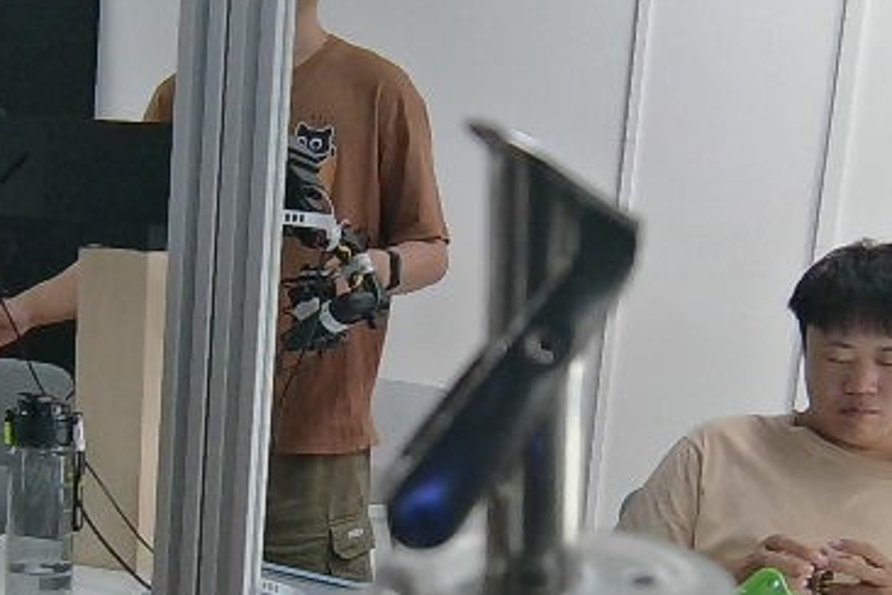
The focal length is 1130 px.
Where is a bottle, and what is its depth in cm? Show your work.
Pixel: (42, 432)
Opposite edges: (8, 505), (74, 505)
Size in pixels = 74 − 8 = 66 px
Actual size ≈ 6.7 cm
Depth = focal length × actual size ÷ size in pixels = 1130 × 6.7 ÷ 66 = 114.7 cm
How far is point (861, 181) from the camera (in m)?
2.375
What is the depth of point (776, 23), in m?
2.370
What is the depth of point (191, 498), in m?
0.681
